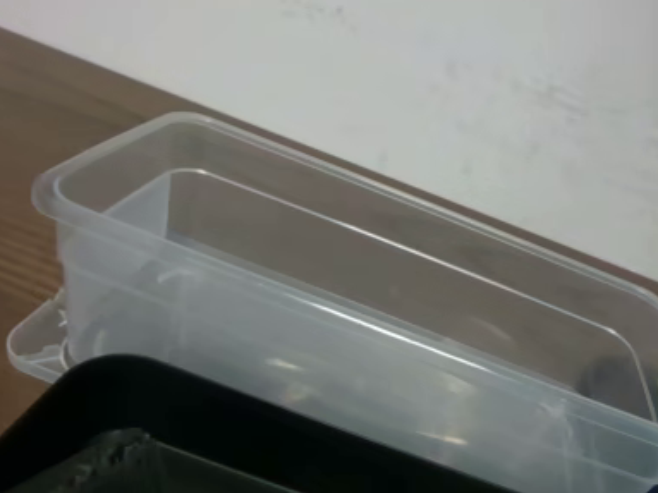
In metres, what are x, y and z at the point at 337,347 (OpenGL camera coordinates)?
(0.004, -0.043, -0.237)

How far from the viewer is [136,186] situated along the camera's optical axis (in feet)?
1.05

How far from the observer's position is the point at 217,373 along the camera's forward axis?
0.27m

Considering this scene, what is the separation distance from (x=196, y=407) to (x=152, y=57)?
18.74 inches

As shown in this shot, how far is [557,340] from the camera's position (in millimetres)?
348

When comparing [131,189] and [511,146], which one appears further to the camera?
[511,146]

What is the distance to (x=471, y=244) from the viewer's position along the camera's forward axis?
33.3 centimetres

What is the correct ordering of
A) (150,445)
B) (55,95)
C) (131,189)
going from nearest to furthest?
(150,445) → (131,189) → (55,95)

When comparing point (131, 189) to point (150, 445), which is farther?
point (131, 189)

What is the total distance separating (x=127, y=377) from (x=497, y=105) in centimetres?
44.1

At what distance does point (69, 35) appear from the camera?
646 mm

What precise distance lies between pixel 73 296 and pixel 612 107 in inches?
19.61

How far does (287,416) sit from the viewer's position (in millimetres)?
254

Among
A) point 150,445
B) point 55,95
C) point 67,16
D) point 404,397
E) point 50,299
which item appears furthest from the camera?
point 67,16

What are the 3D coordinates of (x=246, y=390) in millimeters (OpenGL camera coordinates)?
(-37, -67, -267)

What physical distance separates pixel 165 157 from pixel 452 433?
21.9cm

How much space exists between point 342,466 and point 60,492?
0.20 m

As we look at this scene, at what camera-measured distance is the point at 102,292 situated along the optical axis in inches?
10.32

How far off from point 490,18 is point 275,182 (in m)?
0.31

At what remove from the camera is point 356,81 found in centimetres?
58.5

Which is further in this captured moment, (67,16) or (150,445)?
(67,16)

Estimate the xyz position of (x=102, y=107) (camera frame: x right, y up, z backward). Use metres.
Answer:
(-0.210, 0.131, -0.570)

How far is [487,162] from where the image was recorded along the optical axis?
584 mm
